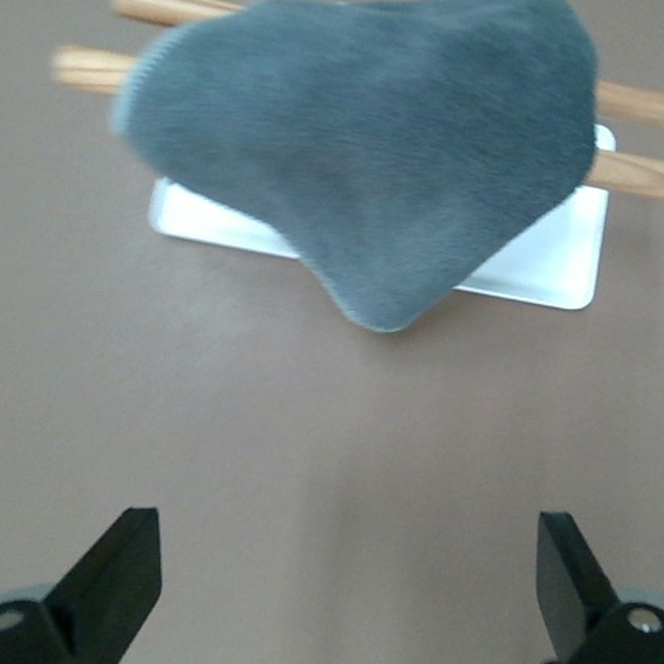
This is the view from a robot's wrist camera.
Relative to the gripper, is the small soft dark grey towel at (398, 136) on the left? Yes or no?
no

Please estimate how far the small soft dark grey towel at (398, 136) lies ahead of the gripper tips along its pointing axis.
2.6 cm.

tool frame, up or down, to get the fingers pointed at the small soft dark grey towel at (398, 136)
Up.

